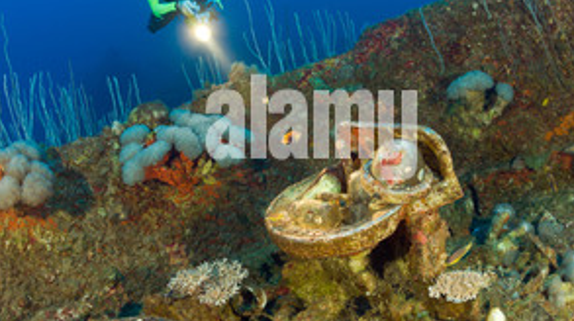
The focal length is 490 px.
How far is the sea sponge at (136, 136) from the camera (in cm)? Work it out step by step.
Endpoints: (120, 136), (149, 133)
Physical span ≈ 36.5 cm
Apparent span = √((149 - 120)² + (136 - 133)²) = 29 px
Depth = focal length · physical span / apparent span = 490 · 36.5 / 29 = 616.7 cm
